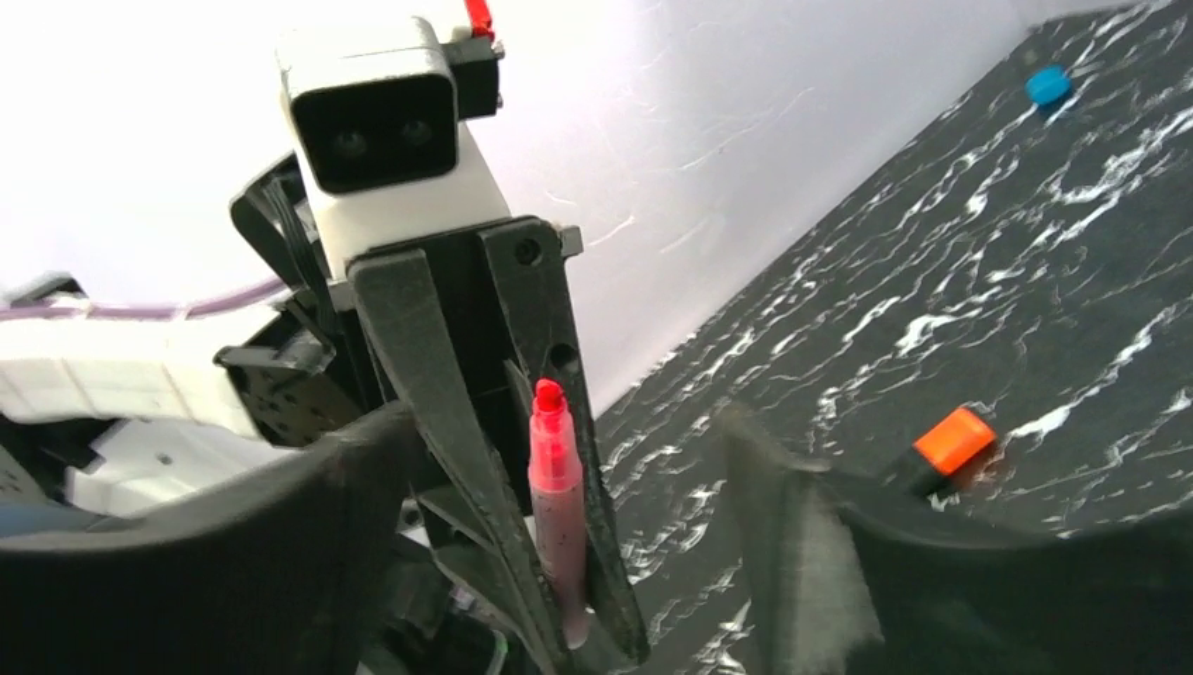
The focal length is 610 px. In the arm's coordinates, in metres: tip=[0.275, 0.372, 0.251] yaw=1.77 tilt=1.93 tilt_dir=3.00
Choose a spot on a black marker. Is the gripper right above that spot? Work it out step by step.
Black marker: pixel (950, 447)
Spot straight below the gripper: below the picture
Offset right in the picture ~ 0.083 m
Offset up in the picture ~ 0.149 m
Picture right, in the arm's axes = (cos(yaw), sin(yaw)) = (cos(1.77), sin(1.77)) = (-0.198, 0.980)
Picture up, in the arm's axes = (-sin(yaw), cos(yaw)) = (-0.980, -0.198)
Move = offset right * picture right + offset up * picture up = 0.083 * (-0.198, 0.980) + 0.149 * (-0.980, -0.198) = (-0.162, 0.052) m
Target = tip + move = (0.275, 0.372) + (-0.162, 0.052) = (0.113, 0.424) m
Length of the move = sqrt((-0.162)**2 + 0.052**2) = 0.170 m
Lined up (within 0.02 m)? 0.170 >= 0.02, so no
